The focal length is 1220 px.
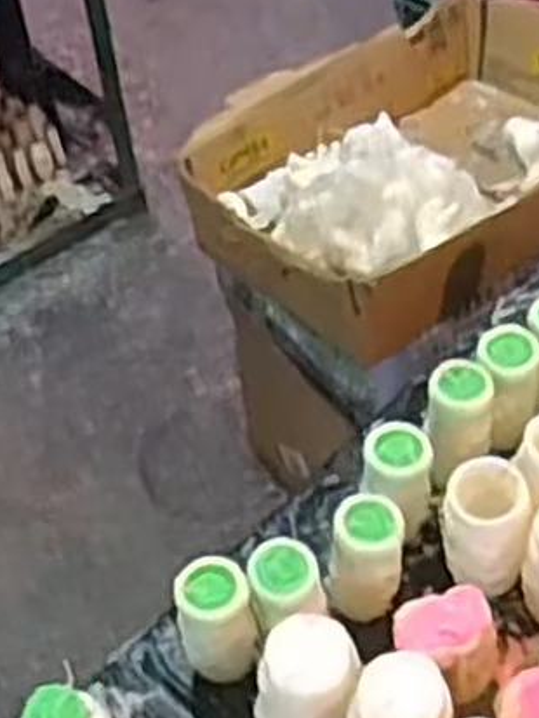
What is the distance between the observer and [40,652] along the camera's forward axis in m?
1.67

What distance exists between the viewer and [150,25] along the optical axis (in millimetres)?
2630

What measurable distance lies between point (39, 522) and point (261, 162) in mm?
700

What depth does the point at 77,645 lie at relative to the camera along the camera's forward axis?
1.67 meters

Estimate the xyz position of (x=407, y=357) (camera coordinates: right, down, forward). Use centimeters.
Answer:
(16.5, -0.1, 145.6)

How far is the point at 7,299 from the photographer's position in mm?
2122

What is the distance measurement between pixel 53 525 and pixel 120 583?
0.15 metres

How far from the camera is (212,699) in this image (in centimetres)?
87.8

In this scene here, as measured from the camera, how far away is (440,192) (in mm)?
1270

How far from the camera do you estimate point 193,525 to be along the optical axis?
178.4 centimetres

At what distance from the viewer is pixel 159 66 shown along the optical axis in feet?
8.35

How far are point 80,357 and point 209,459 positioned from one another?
1.036 feet

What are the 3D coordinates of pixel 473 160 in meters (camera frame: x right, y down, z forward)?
(0.235, -0.224, 1.427)

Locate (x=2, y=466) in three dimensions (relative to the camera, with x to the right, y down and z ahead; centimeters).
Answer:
(-40.7, 16.7, 188.5)

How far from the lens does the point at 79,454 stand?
6.167ft

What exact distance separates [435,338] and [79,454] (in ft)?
2.26

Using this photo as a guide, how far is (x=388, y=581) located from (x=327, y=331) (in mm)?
390
